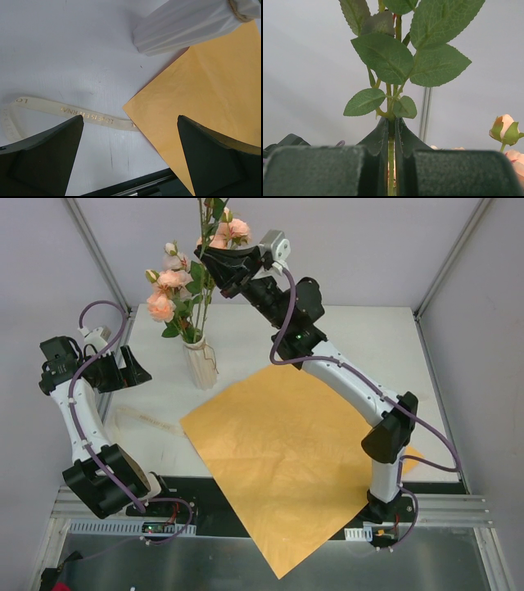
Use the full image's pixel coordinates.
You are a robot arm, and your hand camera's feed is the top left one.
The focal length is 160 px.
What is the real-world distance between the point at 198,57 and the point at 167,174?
0.32 metres

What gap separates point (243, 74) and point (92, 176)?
1.751 ft

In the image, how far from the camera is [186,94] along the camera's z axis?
41.5cm

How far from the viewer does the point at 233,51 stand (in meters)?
0.48

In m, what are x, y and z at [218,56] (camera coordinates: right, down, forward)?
(0.251, -0.128, 0.457)

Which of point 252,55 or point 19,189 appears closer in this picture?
point 19,189

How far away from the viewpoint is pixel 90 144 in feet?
1.09

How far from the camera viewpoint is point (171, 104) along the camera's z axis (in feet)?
1.31

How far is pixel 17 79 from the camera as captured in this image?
271mm

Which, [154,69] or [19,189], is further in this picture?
[154,69]

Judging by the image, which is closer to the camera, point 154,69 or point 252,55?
point 154,69

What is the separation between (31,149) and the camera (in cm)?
7.3

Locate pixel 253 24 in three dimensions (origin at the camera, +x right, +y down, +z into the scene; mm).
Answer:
(386, -242, 502)

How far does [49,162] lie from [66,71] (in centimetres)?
24.2

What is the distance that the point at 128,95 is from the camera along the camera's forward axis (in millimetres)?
355

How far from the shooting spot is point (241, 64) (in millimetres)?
501

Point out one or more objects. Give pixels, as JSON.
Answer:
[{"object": "cream ribbon", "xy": [81, 113]}]

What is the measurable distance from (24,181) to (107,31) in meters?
0.31
